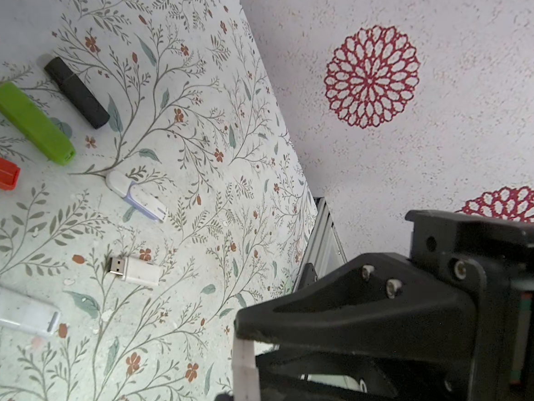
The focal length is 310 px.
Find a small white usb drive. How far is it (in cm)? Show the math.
Position in the image: (131, 192)
Opposite edges: (107, 174), (165, 217)
Size in pixels = √((165 − 107)² + (217 − 174)²) = 72 px
Physical size ≈ 6.1 cm
Depth = focal length × physical size ÷ size in pixels = 310 × 6.1 ÷ 72 = 26.3 cm
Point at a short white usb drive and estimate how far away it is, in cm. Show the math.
Position in the image: (134, 270)
Opposite edges: (108, 264), (160, 277)
Size in pixels = √((160 − 108)² + (277 − 264)²) = 54 px
Physical size ≈ 4.8 cm
Depth = focal length × physical size ÷ size in pixels = 310 × 4.8 ÷ 54 = 27.6 cm
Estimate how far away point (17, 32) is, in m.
0.215
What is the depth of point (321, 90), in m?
0.650
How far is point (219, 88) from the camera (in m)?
0.421
